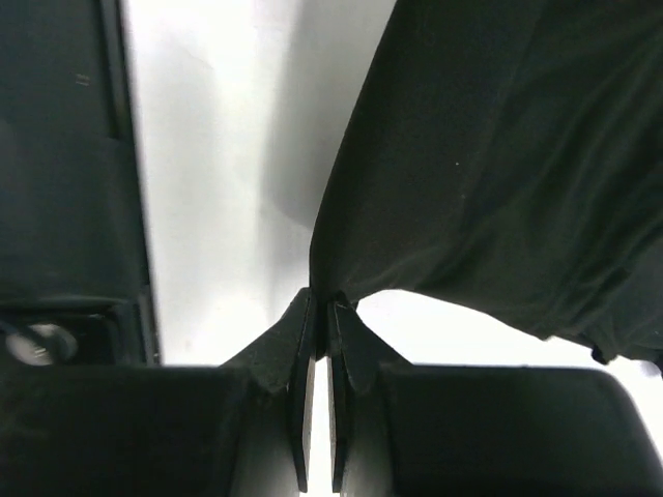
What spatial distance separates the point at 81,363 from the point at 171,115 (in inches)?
5.59

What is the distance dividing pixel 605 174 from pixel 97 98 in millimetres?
250

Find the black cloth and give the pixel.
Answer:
(497,155)

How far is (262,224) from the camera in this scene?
21.1cm

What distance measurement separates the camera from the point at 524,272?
240 mm

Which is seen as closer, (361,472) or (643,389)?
(361,472)

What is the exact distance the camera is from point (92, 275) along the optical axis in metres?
0.209

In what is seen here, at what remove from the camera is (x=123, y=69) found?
0.544ft

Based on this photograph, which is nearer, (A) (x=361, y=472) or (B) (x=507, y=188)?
(A) (x=361, y=472)

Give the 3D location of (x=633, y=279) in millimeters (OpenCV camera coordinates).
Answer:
(190, 20, 252)

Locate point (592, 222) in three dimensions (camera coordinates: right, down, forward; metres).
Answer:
(0.151, -0.014, 0.232)

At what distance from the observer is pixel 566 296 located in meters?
0.256

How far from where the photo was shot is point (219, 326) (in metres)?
0.241

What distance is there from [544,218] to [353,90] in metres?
0.124

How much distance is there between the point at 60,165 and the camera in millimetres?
179

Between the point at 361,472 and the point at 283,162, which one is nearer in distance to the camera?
the point at 361,472

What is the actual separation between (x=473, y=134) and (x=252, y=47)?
10.3 cm

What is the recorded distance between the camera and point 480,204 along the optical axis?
207 mm
